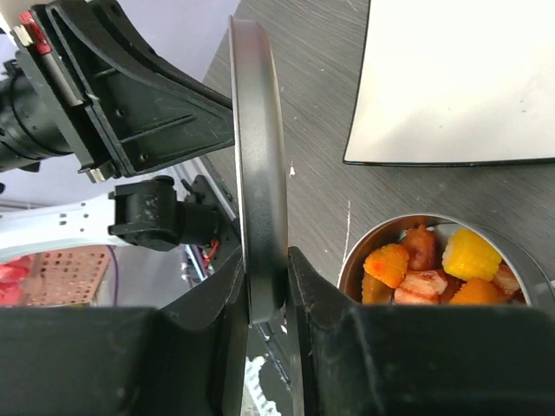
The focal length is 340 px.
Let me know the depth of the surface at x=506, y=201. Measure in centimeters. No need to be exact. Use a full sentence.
The estimated depth of the surface at x=506, y=201 from the camera is 25 cm.
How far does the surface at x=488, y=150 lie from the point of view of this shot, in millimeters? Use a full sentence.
The range from the camera to the surface at x=488, y=150 is 252 mm.
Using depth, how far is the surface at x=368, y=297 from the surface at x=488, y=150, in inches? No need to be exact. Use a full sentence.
The vector from the surface at x=368, y=297 to the surface at x=488, y=150 has a length of 6 in.
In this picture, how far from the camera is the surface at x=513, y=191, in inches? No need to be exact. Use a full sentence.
The surface at x=513, y=191 lies at roughly 10 in from the camera.
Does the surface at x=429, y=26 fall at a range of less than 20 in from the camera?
Yes.
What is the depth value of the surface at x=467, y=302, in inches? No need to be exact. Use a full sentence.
The camera sees the surface at x=467, y=302 at a depth of 9 in.
